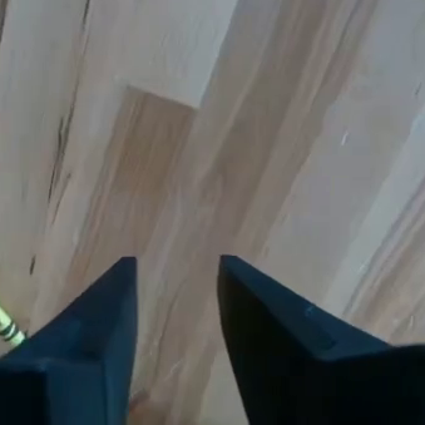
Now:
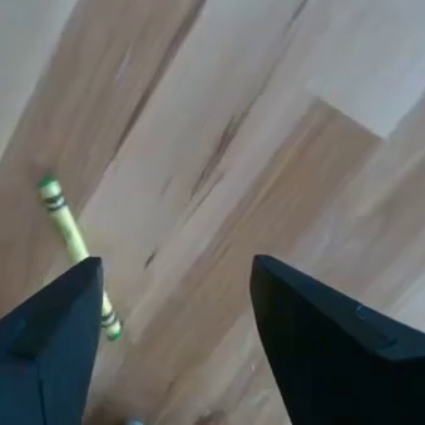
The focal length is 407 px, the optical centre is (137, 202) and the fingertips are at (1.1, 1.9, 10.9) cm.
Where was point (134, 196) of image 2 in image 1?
[0, 209]
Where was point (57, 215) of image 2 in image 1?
out of view
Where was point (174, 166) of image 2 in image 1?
[26, 172]
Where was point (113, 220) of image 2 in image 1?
out of view
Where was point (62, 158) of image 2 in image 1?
out of view
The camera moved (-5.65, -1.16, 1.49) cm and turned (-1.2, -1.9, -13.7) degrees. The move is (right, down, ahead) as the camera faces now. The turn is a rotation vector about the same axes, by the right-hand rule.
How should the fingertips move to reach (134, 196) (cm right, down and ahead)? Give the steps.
Same point in image 1: (0, 209)
Lens distortion: small
With the camera's turn undone = (0, 209) rotated by (1.2, 1.9, 13.7) degrees = (18, 170)
Disparity in x = 18 - 134 = -116 px
Pixels from centre = 18 - 137 = -119 px
Depth = (focal length * move right - pixels from centre * move ahead) / disparity = (407 * (-5.65) - (-119) * 1.49) / (-116) = (-2299.55 - (-177.31)) / (-116) = -2122.24 / (-116) = 18.3 cm
Right of the camera = (x - centre x) * depth / focal length = (134 - 137) * 18.3 / 407 = -0.1 cm
Down from the camera = (y - centre y) * depth / focal length = (196 - 202) * 18.3 / 407 = -0.3 cm
Offset = (right, down, depth) - fingertips = (-0.1, -0.3, 18.3) - (1.1, 1.9, 10.9) = (-1.2, -2.2, 7.4) cm
Between the fingers? no
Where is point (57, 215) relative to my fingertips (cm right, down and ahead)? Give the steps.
Same point in image 1: out of view, so can't triangulate
Estimated depth ≈ 18.5 cm
Right of the camera = (x - centre x) * depth / focal length = (57 - 137) * 18.5 / 407 = -3.6 cm
Down from the camera = (y - centre y) * depth / focal length = (215 - 202) * 18.5 / 407 = 0.6 cm
Offset = (right, down, depth) - fingertips = (-3.6, 0.6, 18.5) - (1.1, 1.9, 10.9) = (-4.7, -1.3, 7.6) cm
Between the fingers? no
